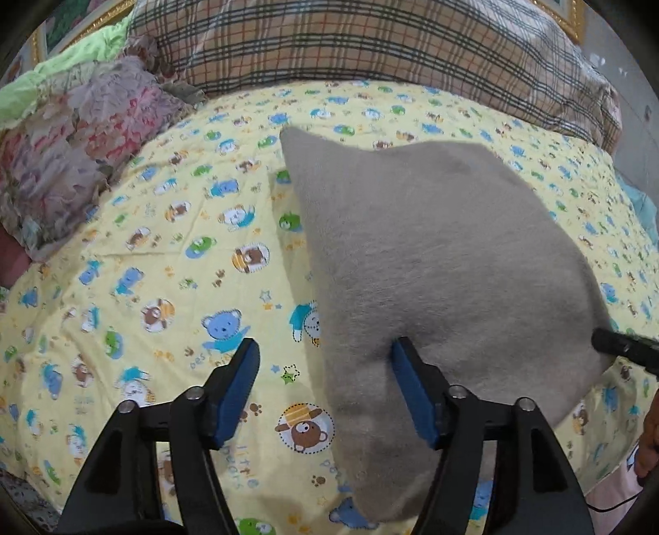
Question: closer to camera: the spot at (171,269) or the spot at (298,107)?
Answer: the spot at (171,269)

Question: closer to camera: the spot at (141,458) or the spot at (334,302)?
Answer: the spot at (141,458)

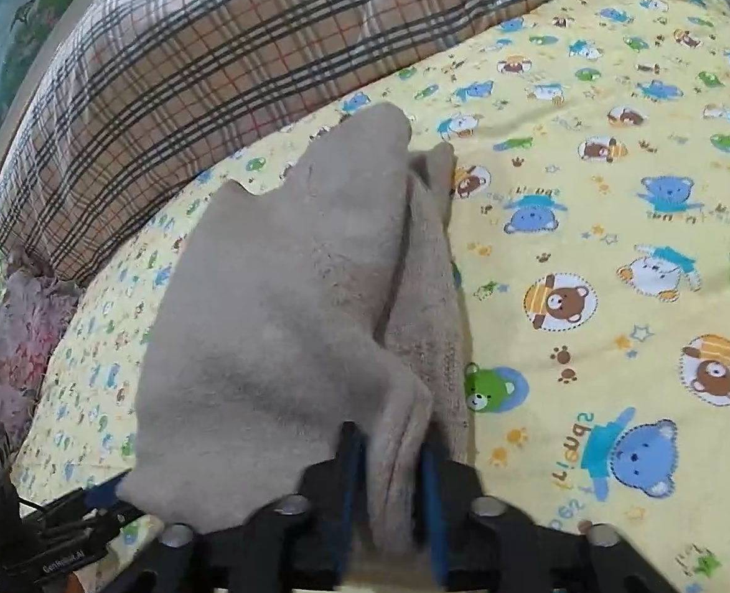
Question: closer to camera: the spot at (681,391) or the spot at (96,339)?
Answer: the spot at (681,391)

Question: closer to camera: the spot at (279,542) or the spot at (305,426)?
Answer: the spot at (279,542)

